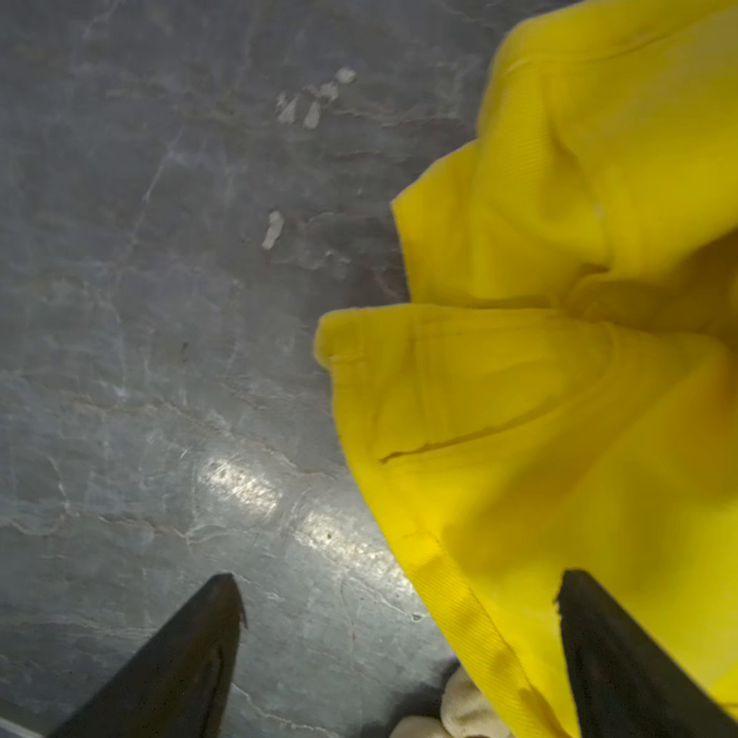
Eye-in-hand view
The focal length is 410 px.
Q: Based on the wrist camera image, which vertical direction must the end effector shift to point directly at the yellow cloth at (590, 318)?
Up.
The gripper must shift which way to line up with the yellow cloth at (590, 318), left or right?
Should be right.
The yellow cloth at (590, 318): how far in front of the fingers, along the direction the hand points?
3.0 inches.
